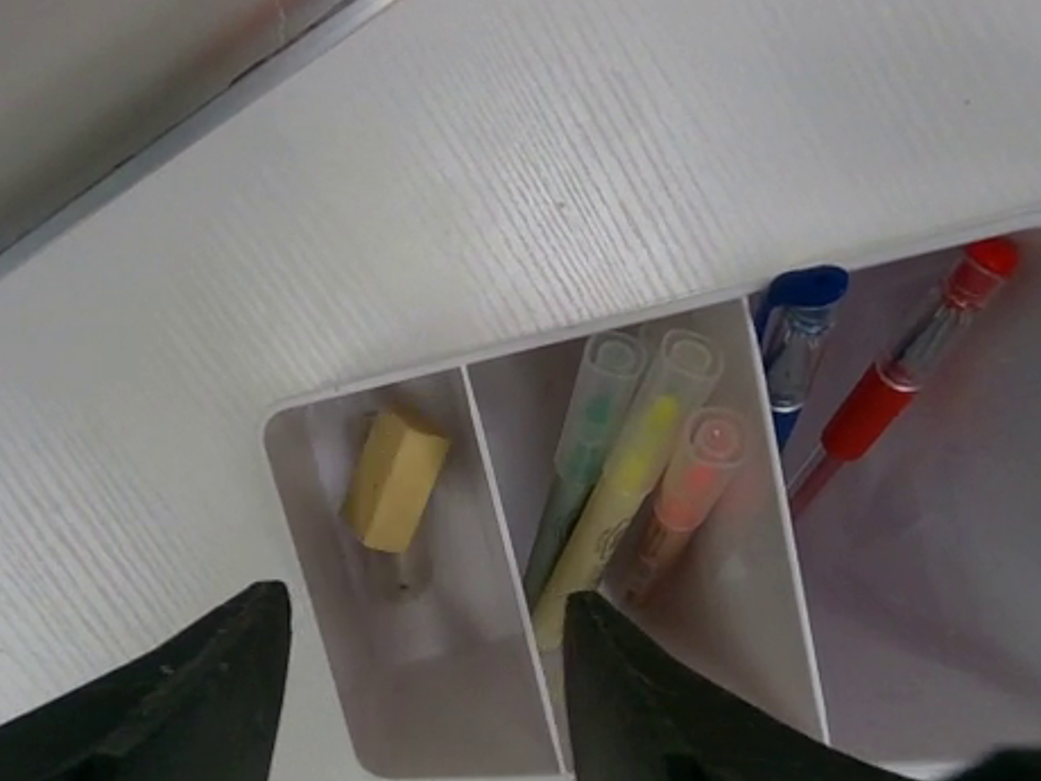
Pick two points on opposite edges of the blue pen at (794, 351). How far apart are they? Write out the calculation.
Physical size ≈ 1.1 cm
Opposite edges: (761, 339), (818, 360)
Size in the image = √((818 - 761)² + (360 - 339)²) = 61 px
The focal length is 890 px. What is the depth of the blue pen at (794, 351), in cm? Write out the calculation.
Depth = focal length · physical size / size in the image = 890 · 1.1 / 61 = 16.0 cm
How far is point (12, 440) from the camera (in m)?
0.263
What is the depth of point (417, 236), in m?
0.260
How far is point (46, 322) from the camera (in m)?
0.258
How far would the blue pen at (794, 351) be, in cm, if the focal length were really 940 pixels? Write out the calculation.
Depth = focal length · physical size / size in the image = 940 · 1.1 / 61 = 17.0 cm
